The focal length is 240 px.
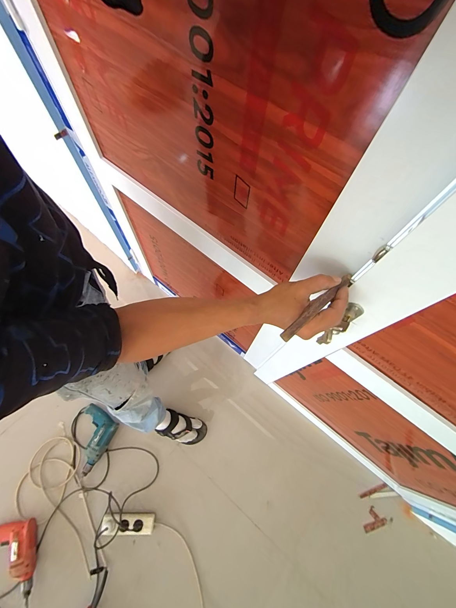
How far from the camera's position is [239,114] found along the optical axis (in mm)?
330

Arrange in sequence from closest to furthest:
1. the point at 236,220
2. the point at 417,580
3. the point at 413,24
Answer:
the point at 413,24, the point at 236,220, the point at 417,580

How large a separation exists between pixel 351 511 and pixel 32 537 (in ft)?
4.196

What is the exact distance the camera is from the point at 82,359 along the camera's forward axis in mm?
276

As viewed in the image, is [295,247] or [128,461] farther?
[128,461]

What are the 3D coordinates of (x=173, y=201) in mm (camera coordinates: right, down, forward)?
(-136, -256, 610)

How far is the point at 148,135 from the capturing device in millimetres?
490

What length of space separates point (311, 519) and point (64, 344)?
1.250 meters

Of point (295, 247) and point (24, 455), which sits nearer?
point (295, 247)

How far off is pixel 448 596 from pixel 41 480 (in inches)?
63.59

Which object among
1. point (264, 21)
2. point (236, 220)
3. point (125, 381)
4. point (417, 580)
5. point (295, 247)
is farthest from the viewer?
point (417, 580)

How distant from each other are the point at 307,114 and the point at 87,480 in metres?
1.346

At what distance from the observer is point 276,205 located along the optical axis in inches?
15.82

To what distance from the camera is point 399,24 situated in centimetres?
18.9

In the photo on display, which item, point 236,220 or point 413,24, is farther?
point 236,220

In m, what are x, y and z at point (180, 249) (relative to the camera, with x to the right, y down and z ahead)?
(-0.162, -0.185, 0.827)

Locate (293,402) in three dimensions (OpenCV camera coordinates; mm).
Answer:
(301, 452, 1115)

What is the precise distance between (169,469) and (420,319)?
110.1 centimetres

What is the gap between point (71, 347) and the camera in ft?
0.863

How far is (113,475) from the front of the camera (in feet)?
3.294

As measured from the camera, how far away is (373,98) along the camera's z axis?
23.1 cm

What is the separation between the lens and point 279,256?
48.7cm

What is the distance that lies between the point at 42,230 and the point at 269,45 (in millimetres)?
321
